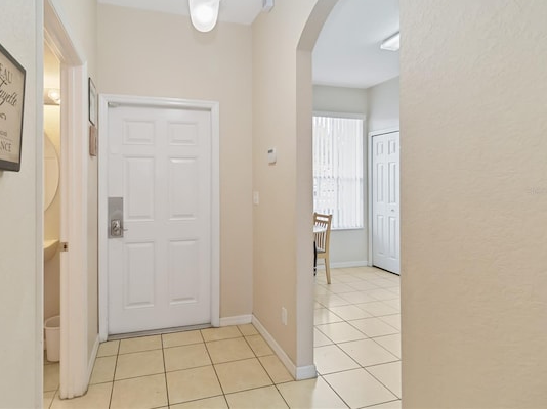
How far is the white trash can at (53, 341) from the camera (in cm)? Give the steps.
Opposite edges: (52, 316), (52, 362)
Physical size ≈ 33.4 cm
Size in the image = 362 − 316 = 46 px
Focal length ≈ 310 px
Depth = focal length × physical size ÷ size in the image = 310 × 33.4 ÷ 46 = 225.1 cm
